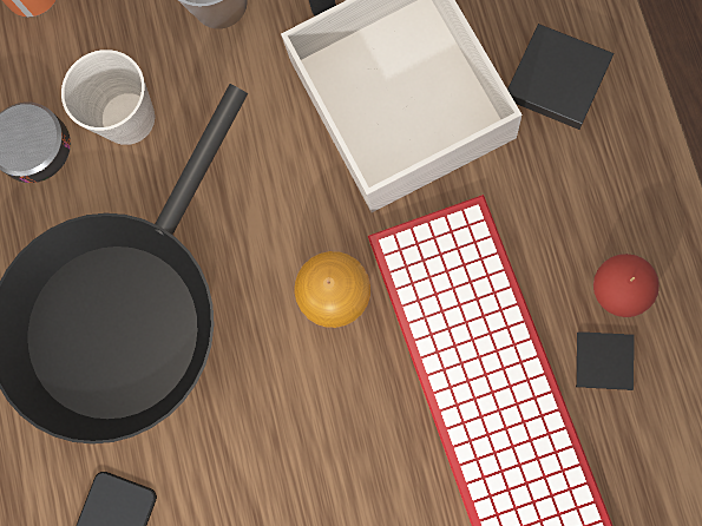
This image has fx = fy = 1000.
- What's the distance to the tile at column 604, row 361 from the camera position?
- 101.3 centimetres
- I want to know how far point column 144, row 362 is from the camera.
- 105.7 centimetres
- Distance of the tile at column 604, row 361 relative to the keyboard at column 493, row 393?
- 11.8 centimetres
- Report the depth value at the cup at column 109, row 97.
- 111.5 centimetres
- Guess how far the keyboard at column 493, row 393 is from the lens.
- 100.9 centimetres
